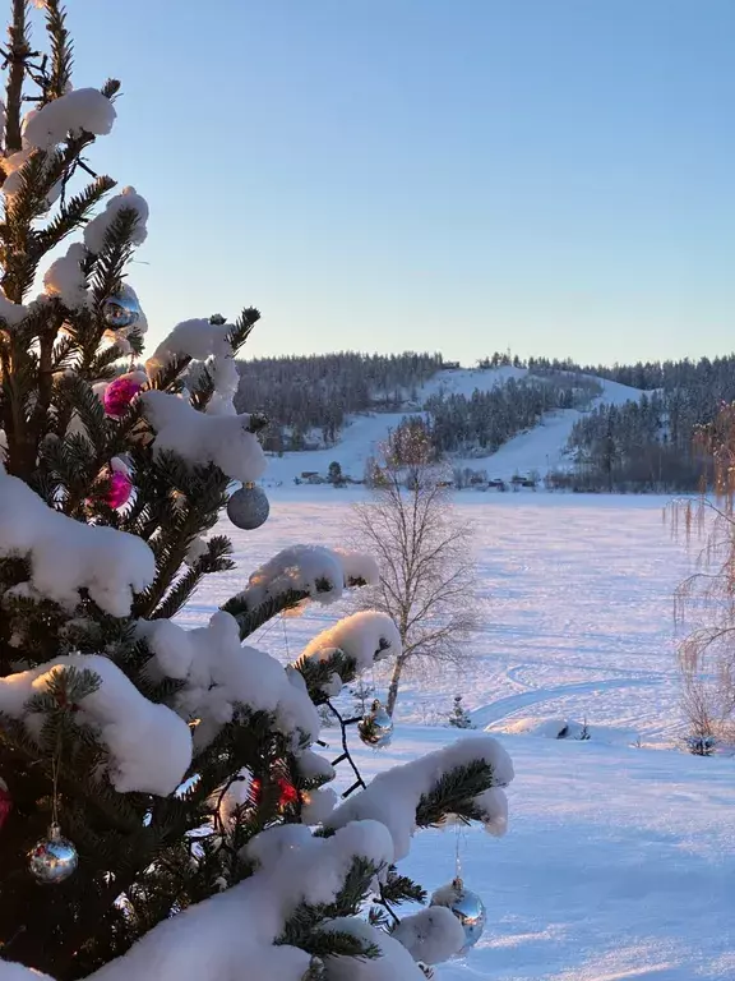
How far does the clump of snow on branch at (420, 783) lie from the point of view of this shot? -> 1.38 m
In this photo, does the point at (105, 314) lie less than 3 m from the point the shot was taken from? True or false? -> true
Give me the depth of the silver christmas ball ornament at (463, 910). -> 1.44 m
